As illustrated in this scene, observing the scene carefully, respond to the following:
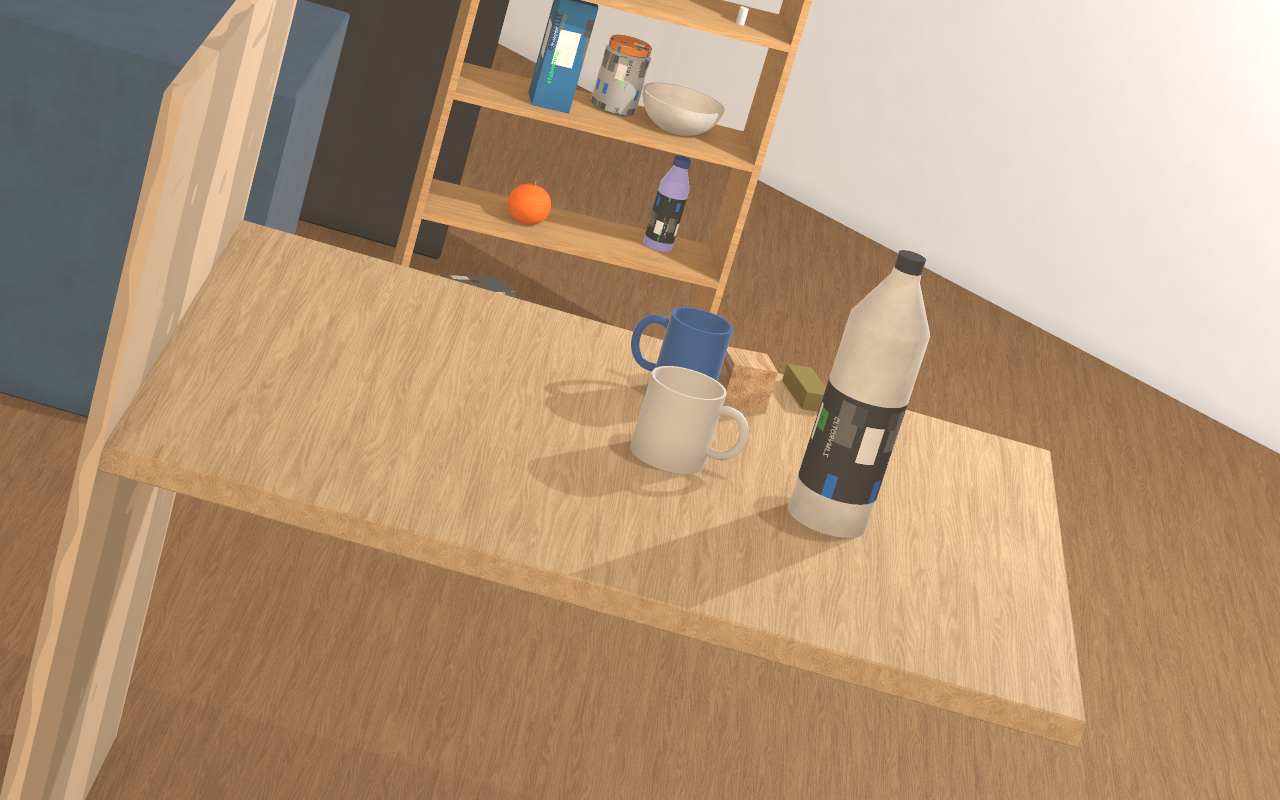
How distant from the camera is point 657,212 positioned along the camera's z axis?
5.77m

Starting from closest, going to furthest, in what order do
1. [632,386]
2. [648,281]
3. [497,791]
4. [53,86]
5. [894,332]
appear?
[894,332] < [632,386] < [497,791] < [53,86] < [648,281]

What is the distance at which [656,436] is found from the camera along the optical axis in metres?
3.54

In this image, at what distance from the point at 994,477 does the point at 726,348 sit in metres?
0.35

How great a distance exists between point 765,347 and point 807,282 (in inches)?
18.04

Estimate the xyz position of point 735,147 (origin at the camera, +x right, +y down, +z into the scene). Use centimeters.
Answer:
(16.6, -43.9, 571.0)

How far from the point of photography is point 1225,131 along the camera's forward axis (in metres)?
6.43

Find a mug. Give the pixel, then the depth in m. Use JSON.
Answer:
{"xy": [687, 341], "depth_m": 3.701}

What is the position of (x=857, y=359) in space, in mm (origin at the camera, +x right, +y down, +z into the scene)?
(228, -42, 3443)

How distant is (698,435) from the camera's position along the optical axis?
3.54 metres

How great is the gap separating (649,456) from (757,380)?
26.7 cm

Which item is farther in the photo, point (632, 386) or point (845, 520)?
point (632, 386)

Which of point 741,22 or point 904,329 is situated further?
point 741,22

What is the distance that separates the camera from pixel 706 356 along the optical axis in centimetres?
370.7

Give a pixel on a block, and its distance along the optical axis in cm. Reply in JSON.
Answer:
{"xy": [804, 386], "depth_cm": 384.2}

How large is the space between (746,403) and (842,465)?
32.0 cm

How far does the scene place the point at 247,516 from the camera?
4877mm

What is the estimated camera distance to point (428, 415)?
350.7 centimetres

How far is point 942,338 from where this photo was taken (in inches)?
256.72
